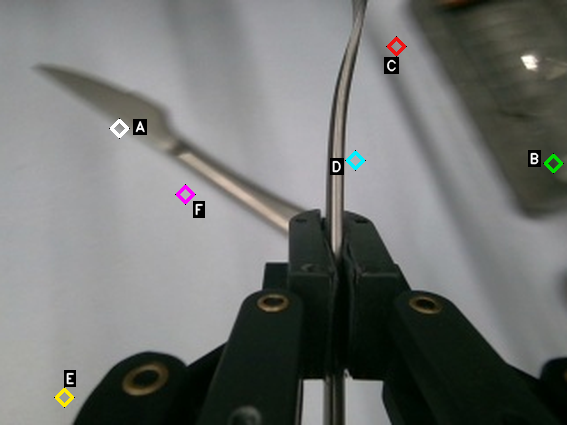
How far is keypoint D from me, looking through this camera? roughly 194 millimeters
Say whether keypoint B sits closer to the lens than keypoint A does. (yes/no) yes
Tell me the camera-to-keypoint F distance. roughly 196 millimeters
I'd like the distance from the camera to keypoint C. roughly 219 millimeters
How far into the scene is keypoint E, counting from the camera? roughly 165 millimeters
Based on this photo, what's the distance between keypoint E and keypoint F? roughly 104 millimeters
